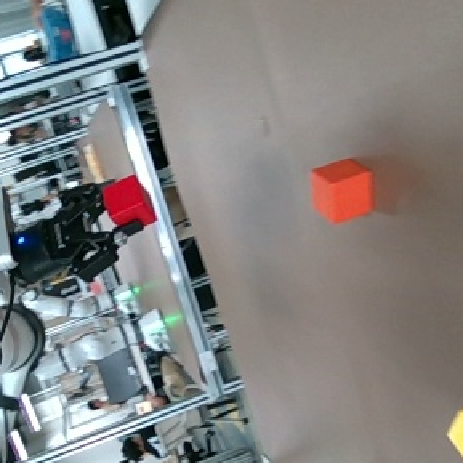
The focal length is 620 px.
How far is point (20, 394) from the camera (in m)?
0.72
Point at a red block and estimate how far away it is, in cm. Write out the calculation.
Position in the image: (343, 185)
Edges: (342, 161), (342, 221)
Size in the image = 221 - 161 = 60 px
Actual size ~ 6.8 cm
Distance = focal length * actual size / size in the image = 620 * 6.8 / 60 = 70.3 cm
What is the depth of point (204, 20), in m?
1.00
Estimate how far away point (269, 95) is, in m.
0.85
